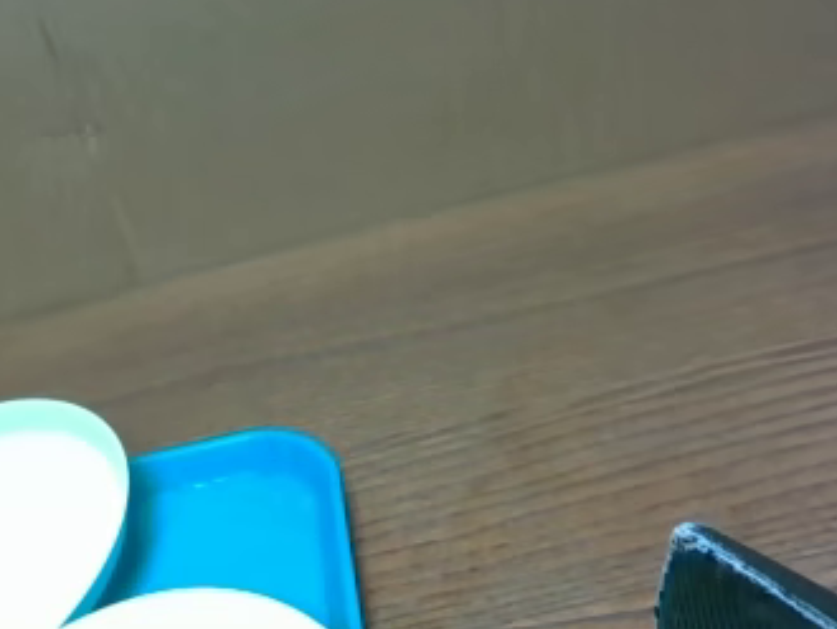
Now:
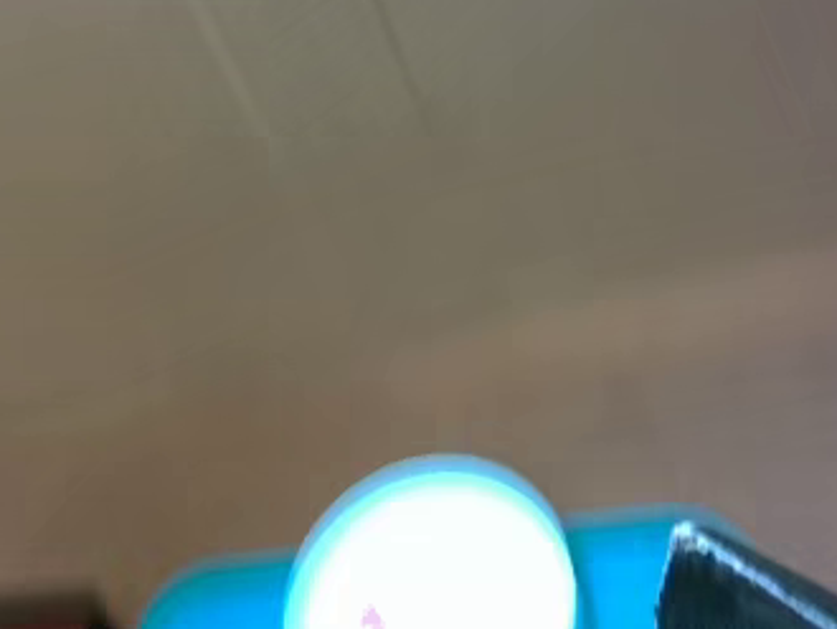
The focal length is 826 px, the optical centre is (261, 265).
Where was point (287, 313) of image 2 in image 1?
out of view
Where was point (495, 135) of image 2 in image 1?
[117, 60]
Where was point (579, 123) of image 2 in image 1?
[203, 52]
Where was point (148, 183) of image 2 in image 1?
out of view
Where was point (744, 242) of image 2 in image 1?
[365, 199]
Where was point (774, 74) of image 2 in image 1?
[385, 14]
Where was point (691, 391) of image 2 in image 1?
[299, 327]
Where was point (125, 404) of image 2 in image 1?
out of view
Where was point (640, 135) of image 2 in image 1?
[263, 71]
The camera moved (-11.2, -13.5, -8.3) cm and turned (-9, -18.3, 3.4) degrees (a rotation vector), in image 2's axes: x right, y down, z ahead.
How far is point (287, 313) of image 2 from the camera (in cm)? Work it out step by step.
Same point in image 1: out of view, so can't triangulate
Depth: about 81.2 cm
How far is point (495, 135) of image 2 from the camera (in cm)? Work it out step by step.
Same point in image 1: (117, 60)
Lens distortion: small
With the camera's turn undone = (117, 60) rotated by (9, 18.3, -3.4) degrees = (366, -82)
Shift in y = -82 - 135 = -217 px
Pixels from centre = -82 - 265 = -347 px
Depth = (focal length * move down - pixels from centre * move ahead) / shift = (826 * (-13.5) - (-347) * (-8.3)) / (-217) = (-11151 - 2880.1) / (-217) = -14031.1 / (-217) = 64.7 cm
